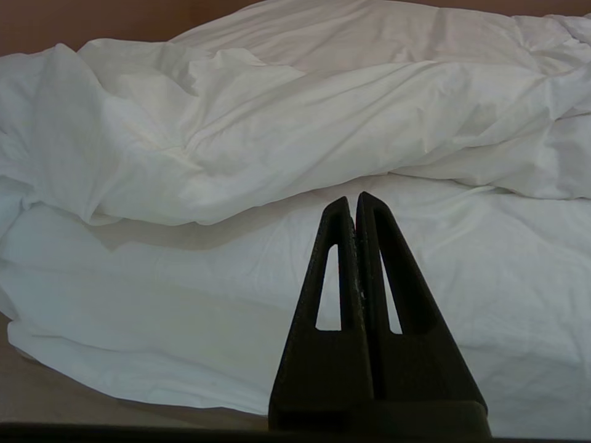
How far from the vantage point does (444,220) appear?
1.805 feet

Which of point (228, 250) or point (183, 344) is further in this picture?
point (183, 344)

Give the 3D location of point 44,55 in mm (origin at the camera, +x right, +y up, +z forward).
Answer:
(-394, 260, 655)

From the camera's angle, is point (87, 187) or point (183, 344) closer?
point (87, 187)

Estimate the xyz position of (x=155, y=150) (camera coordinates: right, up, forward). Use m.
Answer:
(-0.139, 0.071, 0.411)

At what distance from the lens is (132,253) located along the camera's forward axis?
1.767ft

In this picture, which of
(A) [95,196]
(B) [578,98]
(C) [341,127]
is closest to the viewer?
(A) [95,196]

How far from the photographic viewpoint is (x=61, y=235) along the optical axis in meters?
0.569

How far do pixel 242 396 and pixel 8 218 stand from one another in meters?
0.418

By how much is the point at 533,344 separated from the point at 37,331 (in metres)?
0.712

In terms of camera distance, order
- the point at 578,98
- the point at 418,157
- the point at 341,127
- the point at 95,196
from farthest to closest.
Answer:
the point at 578,98 > the point at 418,157 > the point at 341,127 > the point at 95,196

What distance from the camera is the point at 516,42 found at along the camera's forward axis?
49.30 inches

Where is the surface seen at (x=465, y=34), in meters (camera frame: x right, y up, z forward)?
(0.549, 0.602, 1.272)

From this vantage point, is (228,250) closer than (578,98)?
Yes

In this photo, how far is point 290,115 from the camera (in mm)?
473

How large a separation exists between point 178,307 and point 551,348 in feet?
1.505

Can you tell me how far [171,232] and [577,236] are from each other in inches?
21.70

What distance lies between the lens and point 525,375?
44.8 centimetres

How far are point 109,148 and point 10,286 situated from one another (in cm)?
37.4

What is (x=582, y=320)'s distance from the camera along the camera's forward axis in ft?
1.442

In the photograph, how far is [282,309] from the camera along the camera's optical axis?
1.622ft

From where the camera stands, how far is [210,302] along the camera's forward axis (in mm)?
522

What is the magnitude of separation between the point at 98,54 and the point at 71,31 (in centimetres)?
136.1
